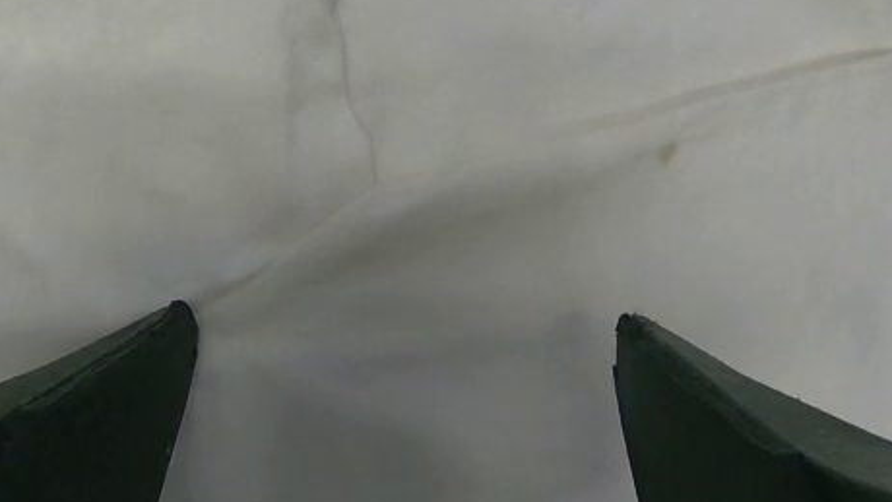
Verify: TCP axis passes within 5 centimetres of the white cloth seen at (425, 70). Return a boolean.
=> True
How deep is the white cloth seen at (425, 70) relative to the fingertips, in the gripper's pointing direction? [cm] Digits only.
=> 5.5
